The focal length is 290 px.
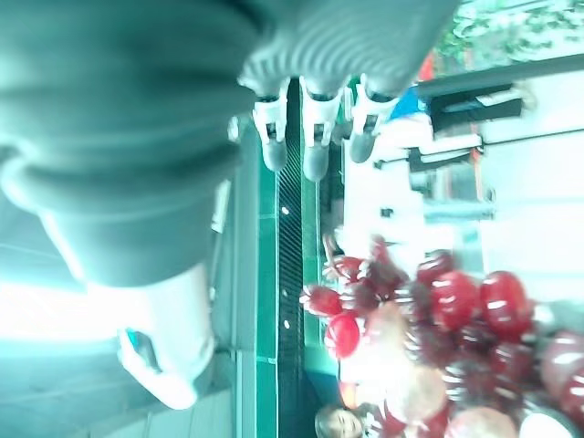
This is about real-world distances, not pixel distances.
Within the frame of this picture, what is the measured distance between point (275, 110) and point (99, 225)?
10.3 cm

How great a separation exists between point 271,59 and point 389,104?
0.266 feet

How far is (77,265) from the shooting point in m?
0.10

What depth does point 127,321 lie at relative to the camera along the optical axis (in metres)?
0.12

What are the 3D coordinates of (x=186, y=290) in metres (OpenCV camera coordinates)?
(-0.038, 0.024, 0.119)

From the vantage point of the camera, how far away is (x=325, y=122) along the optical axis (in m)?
0.16

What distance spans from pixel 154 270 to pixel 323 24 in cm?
9.3

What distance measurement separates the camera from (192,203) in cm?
8.4

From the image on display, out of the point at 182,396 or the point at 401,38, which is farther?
the point at 182,396

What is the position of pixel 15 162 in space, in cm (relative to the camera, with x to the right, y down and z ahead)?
(-6.0, -1.6, 6.6)

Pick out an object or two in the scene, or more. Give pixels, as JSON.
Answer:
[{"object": "red grapes", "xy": [437, 328]}]

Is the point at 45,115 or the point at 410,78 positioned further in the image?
the point at 410,78

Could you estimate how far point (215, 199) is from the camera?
9.4 centimetres

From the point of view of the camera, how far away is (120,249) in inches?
3.62

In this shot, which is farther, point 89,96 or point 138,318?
point 138,318

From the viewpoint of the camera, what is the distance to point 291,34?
73 mm

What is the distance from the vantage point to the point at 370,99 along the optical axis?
0.13 metres
